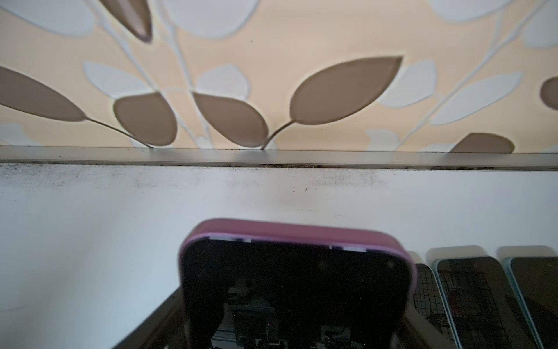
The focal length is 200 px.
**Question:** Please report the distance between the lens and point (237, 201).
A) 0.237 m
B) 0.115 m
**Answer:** A) 0.237 m

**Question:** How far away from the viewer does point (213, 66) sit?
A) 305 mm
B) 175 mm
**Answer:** B) 175 mm

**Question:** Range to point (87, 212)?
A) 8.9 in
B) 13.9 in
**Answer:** A) 8.9 in

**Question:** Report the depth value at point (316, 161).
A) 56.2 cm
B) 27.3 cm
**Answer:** B) 27.3 cm

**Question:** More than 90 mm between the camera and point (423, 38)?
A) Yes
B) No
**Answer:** A) Yes

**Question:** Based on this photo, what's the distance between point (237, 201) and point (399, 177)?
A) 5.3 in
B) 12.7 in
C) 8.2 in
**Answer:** C) 8.2 in

